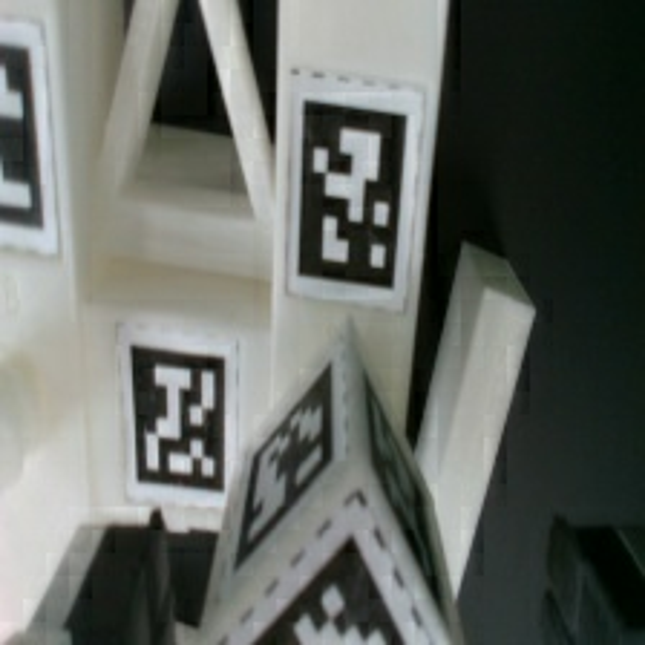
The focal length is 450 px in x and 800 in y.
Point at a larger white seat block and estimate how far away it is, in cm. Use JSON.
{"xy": [488, 318], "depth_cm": 17.0}
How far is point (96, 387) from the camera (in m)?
0.10
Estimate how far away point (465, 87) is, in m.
0.18
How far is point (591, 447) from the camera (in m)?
0.22
